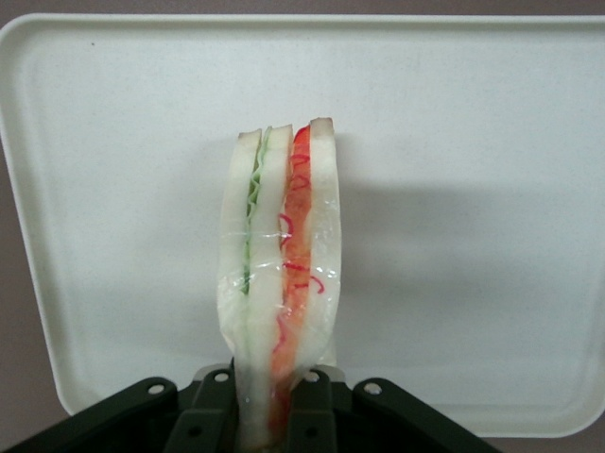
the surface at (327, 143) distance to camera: 17.4 centimetres
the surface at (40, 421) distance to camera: 27.2 centimetres
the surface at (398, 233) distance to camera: 22.9 centimetres
